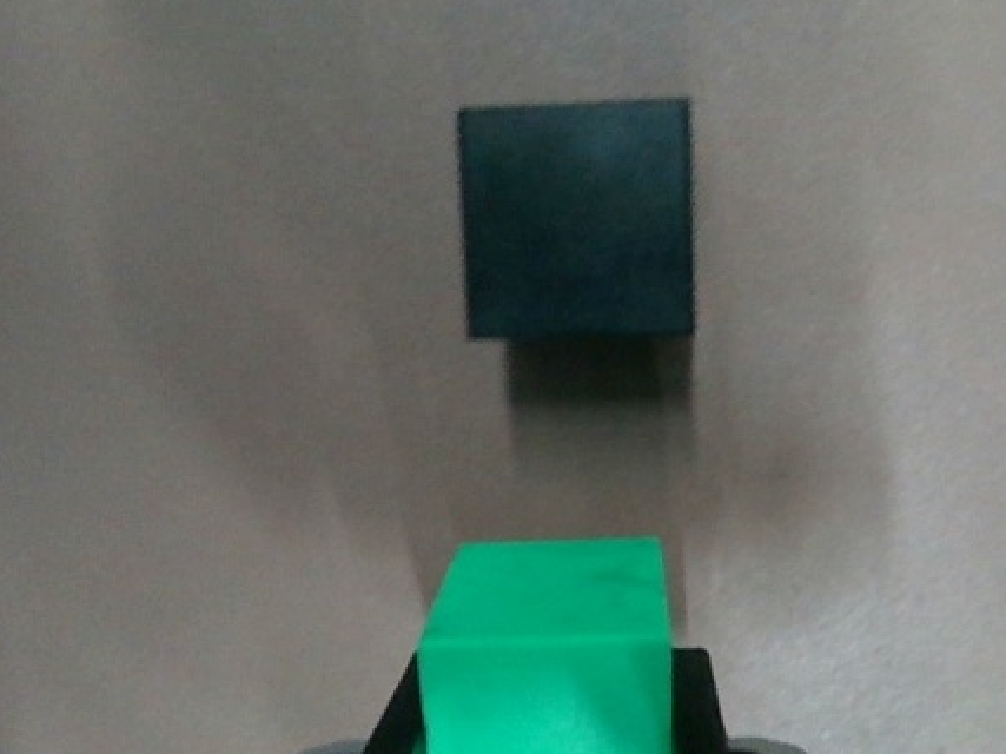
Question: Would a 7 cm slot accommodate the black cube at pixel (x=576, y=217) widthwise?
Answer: yes

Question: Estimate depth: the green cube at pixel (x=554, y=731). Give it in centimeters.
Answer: The green cube at pixel (x=554, y=731) sits about 12.3 cm away.

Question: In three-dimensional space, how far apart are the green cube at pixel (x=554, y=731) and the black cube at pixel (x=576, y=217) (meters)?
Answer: Somewhere around 0.071 m.

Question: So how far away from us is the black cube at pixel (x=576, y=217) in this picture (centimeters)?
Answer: Roughly 13.2 cm from the viewpoint.

